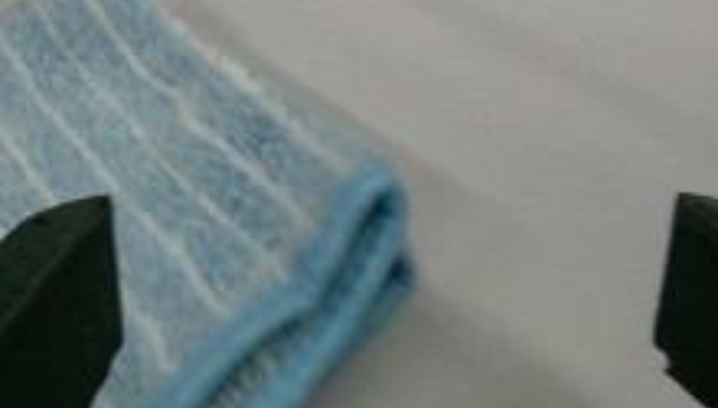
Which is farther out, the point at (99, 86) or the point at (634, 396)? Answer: The point at (99, 86).
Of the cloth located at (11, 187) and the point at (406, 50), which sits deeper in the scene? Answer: The point at (406, 50).
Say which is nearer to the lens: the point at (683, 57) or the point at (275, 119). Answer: The point at (275, 119).
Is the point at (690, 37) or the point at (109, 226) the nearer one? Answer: The point at (109, 226).
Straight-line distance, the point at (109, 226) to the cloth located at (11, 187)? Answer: Roughly 90 mm.
